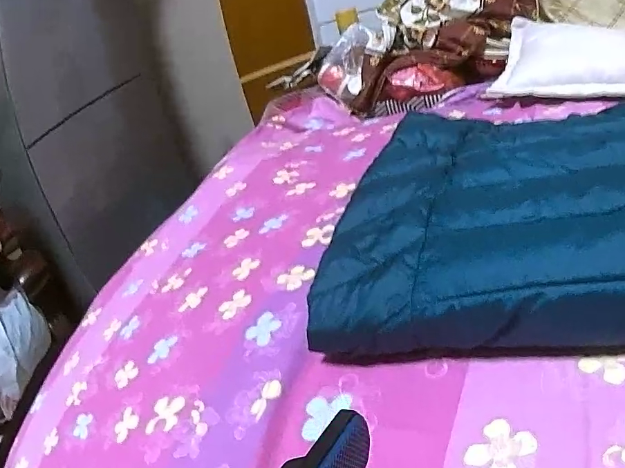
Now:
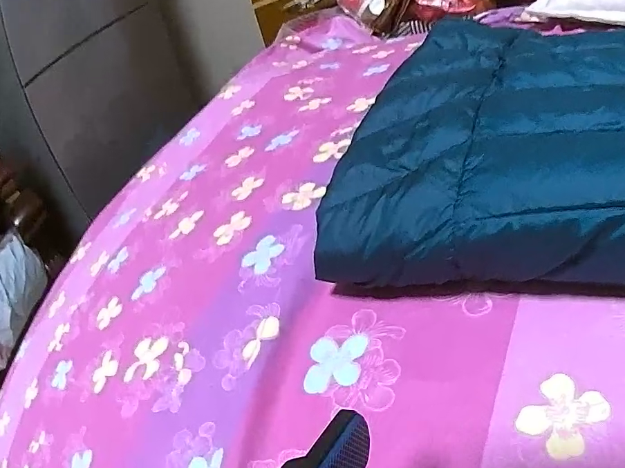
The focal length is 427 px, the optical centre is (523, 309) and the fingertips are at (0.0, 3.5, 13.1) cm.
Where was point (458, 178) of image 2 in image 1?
[414, 270]
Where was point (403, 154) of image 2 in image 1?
[373, 249]
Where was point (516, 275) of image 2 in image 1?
[463, 343]
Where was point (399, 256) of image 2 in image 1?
[372, 331]
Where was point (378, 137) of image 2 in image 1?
[353, 233]
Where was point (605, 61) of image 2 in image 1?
[535, 156]
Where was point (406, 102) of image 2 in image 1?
[375, 201]
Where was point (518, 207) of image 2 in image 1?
[458, 291]
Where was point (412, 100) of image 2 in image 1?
[379, 199]
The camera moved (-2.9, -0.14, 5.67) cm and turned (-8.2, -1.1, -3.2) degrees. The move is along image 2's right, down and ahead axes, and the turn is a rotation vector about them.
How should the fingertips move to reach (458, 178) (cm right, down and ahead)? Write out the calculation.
Same point in image 1: (414, 270)
Lens distortion: small
Without the rotation = (414, 270) rotated by (8.2, 1.1, 3.2) degrees = (424, 201)
Parallax in x = 424 − 458 = -34 px
Pixels from centre = 424 − 523 = -99 px
Depth = (focal length × move right − pixels from centre × move ahead) ÷ parallax = (427 × (-2.9) − (-99) × 5.67) ÷ (-34) = (-1238.3 − (-561.33)) ÷ (-34) = -676.97 ÷ (-34) = 19.9 cm
Right of the camera ≈ -3.2 cm
Down from the camera ≈ -6.4 cm
Offset = (right, down, depth) − fingertips = (-3.2, -6.4, 19.9) − (0.0, 3.5, 13.1) = (-3.2, -9.9, 6.8) cm
If I closed now, would that point be between the fingertips? no
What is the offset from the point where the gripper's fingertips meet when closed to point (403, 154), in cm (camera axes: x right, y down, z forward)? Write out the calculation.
Same point in image 1: (373, 249)
Lens distortion: too large to triangulate
Estimated depth ≈ 22.1 cm
Right of the camera ≈ -6.7 cm
Down from the camera ≈ -8.6 cm
Offset = (right, down, depth) − fingertips = (-6.7, -8.6, 22.1) − (0.0, 3.5, 13.1) = (-6.7, -12.1, 9.0) cm
If I closed now, would that point be between the fingertips? no
